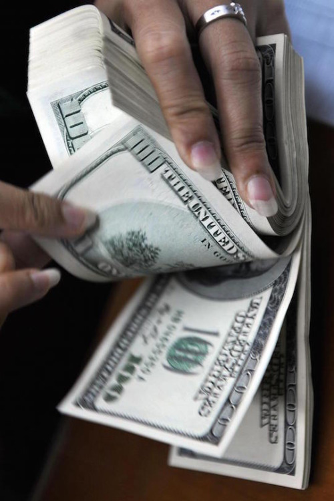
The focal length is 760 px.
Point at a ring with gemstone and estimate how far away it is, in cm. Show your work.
Pixel: (220, 15)
Edges: (196, 23), (242, 9)
Size in the image = √((242 − 196)² + (23 − 9)²) = 48 px
Actual size ≈ 2.0 cm
Depth = focal length × actual size ÷ size in the image = 760 × 2.0 ÷ 48 = 31.7 cm
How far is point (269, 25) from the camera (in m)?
0.353
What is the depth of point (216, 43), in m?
0.300
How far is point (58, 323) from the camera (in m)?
0.425
